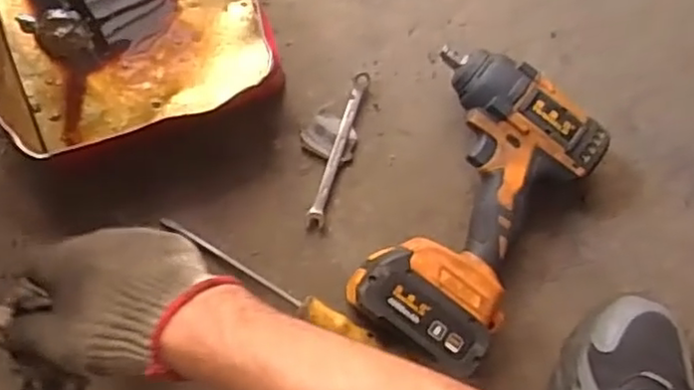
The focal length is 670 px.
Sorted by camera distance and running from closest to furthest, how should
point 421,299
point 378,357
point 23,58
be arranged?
point 378,357 → point 421,299 → point 23,58

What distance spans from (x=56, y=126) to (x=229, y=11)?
6.99 inches

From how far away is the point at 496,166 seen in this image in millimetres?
548

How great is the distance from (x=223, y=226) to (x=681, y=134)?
41.2cm

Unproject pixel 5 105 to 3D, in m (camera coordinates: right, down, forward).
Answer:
(-0.282, -0.074, 0.548)

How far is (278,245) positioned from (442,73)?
20.9cm

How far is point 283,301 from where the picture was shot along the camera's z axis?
21.82 inches

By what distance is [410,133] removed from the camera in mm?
595

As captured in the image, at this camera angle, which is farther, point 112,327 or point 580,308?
point 580,308

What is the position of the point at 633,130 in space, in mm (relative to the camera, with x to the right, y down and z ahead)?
(257, -58, 607)

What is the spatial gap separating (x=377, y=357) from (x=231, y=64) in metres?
0.336

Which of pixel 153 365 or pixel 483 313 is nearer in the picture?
pixel 153 365

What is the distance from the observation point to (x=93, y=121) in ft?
1.856

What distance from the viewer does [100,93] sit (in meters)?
0.571

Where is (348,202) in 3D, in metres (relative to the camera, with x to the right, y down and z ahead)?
(0.002, 0.006, 0.581)

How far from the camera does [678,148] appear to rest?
60.7 cm

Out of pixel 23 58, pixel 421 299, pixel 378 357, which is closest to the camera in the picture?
pixel 378 357

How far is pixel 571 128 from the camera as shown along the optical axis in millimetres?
540

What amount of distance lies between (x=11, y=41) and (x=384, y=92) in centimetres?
32.3

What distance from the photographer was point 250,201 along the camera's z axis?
0.574 metres

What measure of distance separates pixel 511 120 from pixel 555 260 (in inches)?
5.58

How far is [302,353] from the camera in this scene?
32.6cm
